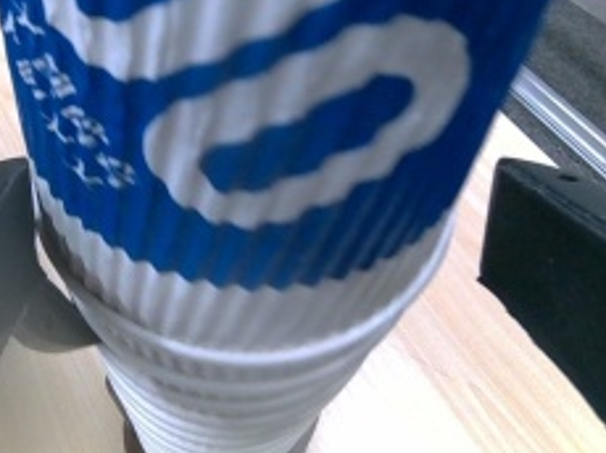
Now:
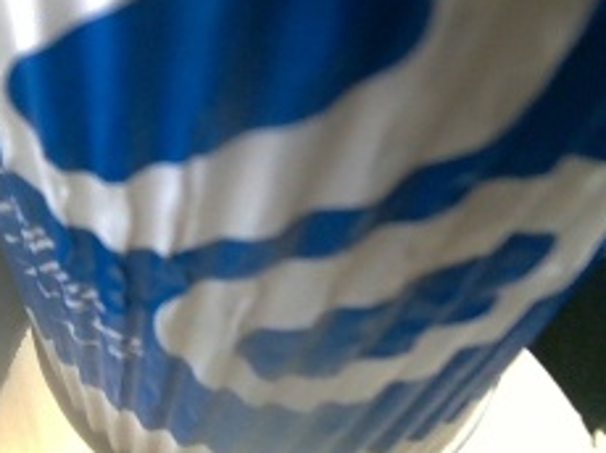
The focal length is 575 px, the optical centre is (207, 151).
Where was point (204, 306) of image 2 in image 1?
moved
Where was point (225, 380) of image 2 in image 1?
moved
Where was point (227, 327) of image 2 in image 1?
moved
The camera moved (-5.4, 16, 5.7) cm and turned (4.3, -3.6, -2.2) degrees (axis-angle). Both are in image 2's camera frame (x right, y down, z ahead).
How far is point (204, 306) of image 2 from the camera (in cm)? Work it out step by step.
Match in image 1: it moved, so can't triangulate
Estimated depth ~ 5.4 cm
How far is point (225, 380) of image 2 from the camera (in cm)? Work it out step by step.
Match in image 1: it moved, so can't triangulate
Estimated depth ~ 6.0 cm
